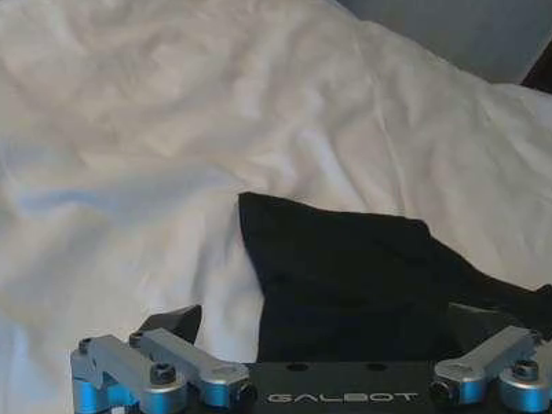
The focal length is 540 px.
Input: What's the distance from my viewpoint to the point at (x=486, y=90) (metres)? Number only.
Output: 1.439
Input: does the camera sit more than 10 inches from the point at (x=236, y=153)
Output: Yes
